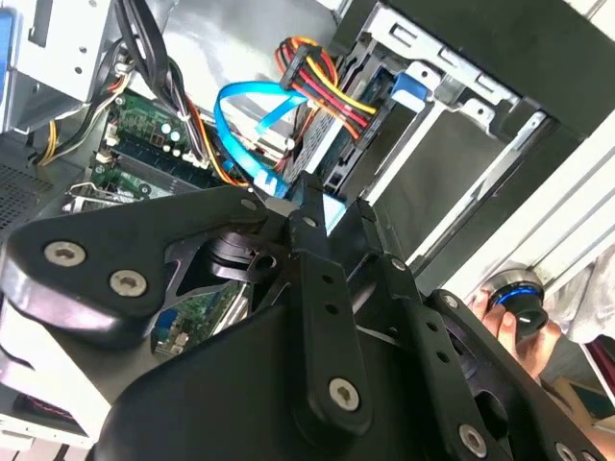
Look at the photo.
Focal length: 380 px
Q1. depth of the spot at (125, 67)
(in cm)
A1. 28.0 cm

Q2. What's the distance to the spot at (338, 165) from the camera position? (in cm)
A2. 21.0 cm

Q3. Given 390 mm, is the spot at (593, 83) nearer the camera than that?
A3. Yes

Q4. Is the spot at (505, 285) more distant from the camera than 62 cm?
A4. No

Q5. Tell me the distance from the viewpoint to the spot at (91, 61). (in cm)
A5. 17.0 cm

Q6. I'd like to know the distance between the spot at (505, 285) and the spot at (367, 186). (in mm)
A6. 315 mm

